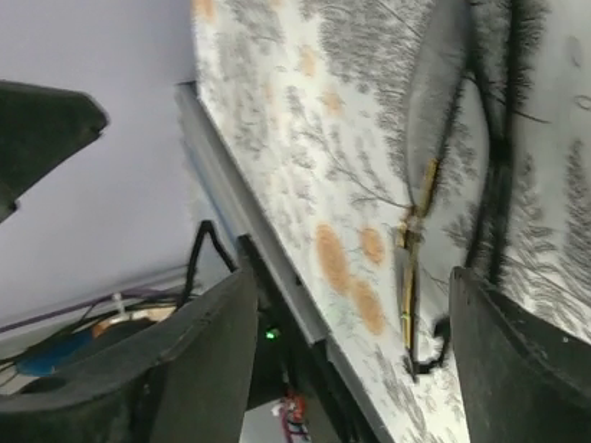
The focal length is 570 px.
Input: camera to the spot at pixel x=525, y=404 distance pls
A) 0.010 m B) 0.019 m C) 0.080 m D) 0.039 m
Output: C)
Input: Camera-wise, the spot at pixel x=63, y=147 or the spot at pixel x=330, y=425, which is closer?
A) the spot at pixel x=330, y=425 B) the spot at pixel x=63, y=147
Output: B)
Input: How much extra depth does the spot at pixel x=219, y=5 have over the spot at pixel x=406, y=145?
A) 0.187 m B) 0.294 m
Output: A)
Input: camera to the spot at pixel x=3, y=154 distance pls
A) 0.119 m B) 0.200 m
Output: B)
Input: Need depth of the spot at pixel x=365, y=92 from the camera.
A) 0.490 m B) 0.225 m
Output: B)
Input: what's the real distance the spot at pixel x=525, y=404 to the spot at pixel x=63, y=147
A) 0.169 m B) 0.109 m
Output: A)
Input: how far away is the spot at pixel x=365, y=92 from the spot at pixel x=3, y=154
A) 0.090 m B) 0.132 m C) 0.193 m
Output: B)
